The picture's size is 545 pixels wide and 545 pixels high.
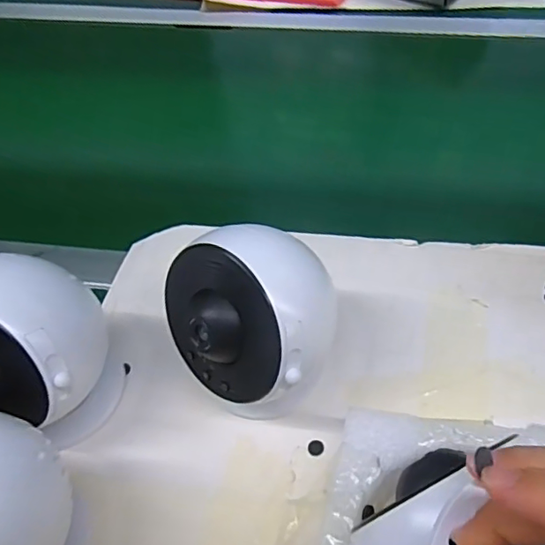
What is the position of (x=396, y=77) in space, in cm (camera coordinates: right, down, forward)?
(30.3, -46.7, 123.3)

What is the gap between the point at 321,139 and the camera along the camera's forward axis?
54.56 inches

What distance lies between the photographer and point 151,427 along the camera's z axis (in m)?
0.37

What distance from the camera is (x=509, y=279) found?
38.9 centimetres

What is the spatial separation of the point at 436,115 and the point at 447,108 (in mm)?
30

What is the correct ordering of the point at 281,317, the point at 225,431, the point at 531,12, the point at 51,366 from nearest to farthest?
1. the point at 281,317
2. the point at 51,366
3. the point at 225,431
4. the point at 531,12

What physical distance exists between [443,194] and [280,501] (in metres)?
1.12

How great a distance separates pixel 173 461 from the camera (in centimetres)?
35.5

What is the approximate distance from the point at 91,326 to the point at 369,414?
7.23 inches

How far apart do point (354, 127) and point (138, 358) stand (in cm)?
107.2

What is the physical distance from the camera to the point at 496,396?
0.33 meters

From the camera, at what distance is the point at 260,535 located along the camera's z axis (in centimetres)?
31.1

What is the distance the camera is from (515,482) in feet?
0.45

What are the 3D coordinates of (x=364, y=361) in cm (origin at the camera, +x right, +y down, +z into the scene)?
(6.9, 6.4, 37.1)

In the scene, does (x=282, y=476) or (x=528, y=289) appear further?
(x=528, y=289)

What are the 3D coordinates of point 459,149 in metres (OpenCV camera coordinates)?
(0.460, -0.301, 1.227)

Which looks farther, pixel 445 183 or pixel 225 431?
pixel 445 183

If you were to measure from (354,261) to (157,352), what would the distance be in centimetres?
16.9

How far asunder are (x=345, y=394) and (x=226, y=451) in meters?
0.09

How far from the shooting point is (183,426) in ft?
1.22

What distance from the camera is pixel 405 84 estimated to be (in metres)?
1.23

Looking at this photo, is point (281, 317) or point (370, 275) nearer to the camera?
point (281, 317)

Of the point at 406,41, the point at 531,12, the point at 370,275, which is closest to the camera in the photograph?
the point at 370,275
